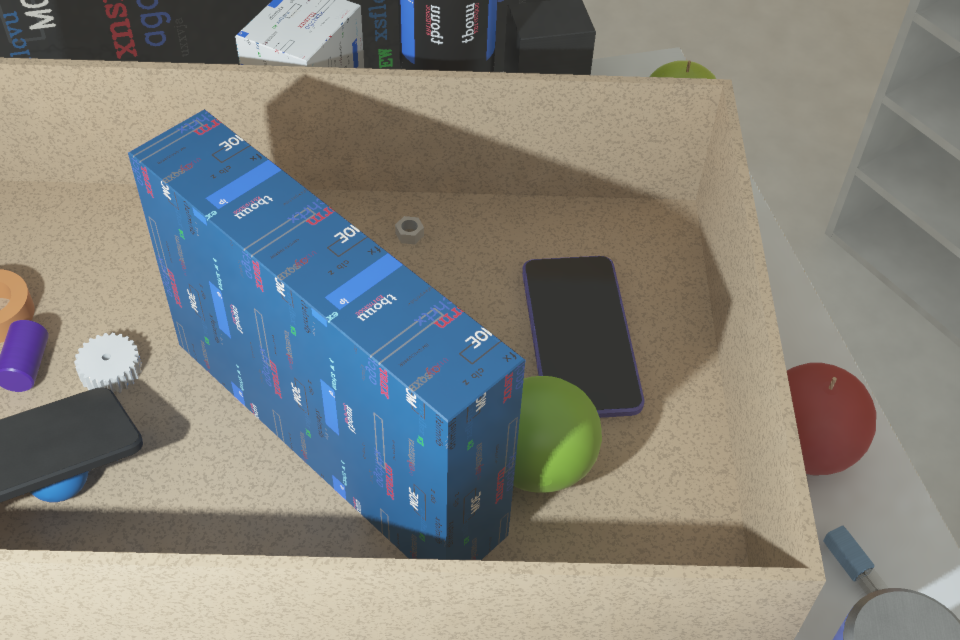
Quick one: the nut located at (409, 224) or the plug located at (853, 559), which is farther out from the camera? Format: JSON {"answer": "nut"}
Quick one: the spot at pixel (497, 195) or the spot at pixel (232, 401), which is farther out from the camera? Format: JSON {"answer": "spot at pixel (497, 195)"}
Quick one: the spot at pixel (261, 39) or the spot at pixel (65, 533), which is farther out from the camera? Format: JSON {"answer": "spot at pixel (261, 39)"}
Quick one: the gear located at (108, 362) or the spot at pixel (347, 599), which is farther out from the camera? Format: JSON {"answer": "gear located at (108, 362)"}
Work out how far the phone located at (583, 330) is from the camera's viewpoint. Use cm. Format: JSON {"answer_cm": 86.0}
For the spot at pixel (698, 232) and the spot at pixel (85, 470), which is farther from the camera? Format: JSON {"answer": "spot at pixel (698, 232)"}
